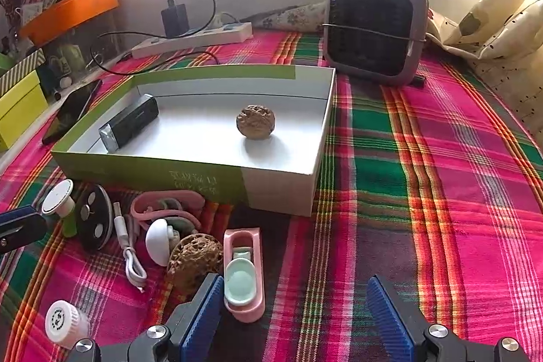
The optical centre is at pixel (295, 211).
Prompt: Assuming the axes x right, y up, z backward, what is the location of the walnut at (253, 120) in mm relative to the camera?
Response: (-30, 68, -192)

